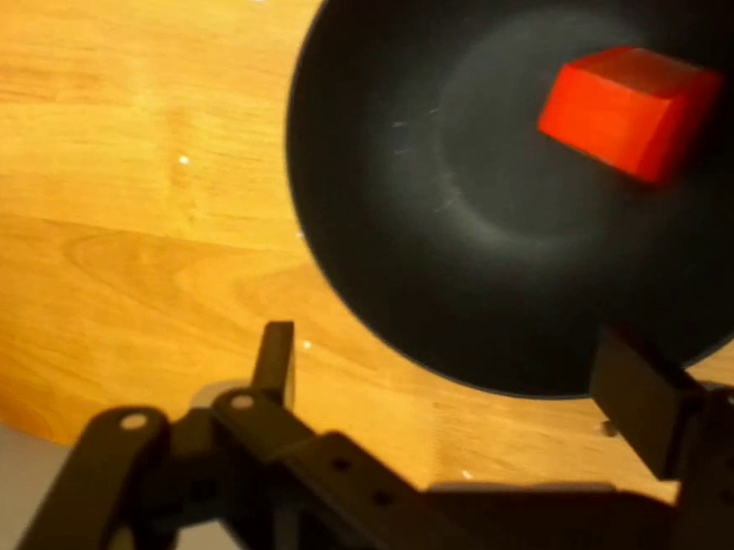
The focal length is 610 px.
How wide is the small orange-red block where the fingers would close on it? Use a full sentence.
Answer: A grasp on the small orange-red block requires a jaw opening of about 0.05 m.
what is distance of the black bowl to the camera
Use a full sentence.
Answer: The image puts the black bowl at a depth of 0.27 m.
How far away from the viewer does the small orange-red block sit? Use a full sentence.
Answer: The small orange-red block appears at a camera distance of 0.20 m.
